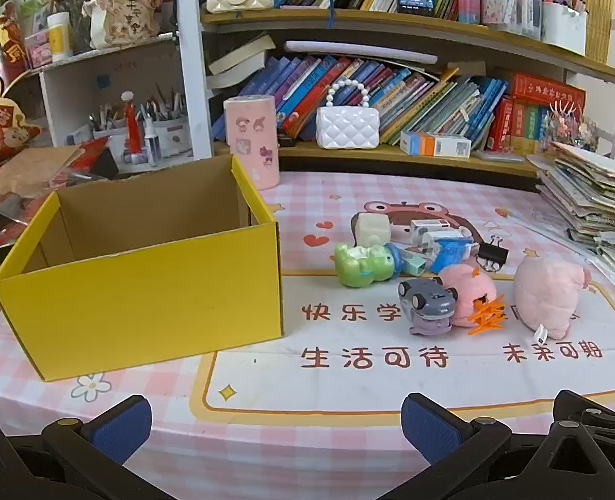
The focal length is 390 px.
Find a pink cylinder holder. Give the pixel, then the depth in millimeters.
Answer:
(252,140), 631 millimeters

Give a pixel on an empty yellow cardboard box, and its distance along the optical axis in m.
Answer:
(142,279), 0.280 m

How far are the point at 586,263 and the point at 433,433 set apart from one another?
0.555 meters

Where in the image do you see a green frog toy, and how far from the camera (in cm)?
(359, 265), 40.2 cm

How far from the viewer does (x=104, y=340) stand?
0.293 metres

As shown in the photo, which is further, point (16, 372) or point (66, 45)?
point (66, 45)

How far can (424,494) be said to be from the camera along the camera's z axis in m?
0.060

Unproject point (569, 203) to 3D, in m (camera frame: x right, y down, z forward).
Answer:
(0.487, -0.104, 0.594)

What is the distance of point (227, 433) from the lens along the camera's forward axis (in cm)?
26.0

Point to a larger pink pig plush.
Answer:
(548, 293)

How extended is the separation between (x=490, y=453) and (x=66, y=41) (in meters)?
1.027

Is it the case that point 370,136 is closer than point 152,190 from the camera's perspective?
No

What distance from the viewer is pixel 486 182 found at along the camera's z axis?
782mm

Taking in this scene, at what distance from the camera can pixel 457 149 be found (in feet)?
2.491

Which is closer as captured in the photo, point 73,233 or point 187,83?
point 73,233

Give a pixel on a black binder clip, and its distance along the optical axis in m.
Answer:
(494, 254), 0.473 m

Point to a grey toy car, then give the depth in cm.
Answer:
(426, 304), 32.8 cm

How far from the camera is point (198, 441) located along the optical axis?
25.7 cm

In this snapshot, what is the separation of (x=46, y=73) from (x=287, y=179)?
2.198 ft

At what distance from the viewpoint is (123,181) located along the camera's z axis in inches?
17.35

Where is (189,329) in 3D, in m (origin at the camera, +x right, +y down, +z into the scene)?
(-0.101, 0.067, 0.314)

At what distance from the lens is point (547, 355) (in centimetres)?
32.7

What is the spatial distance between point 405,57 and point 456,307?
0.582 meters
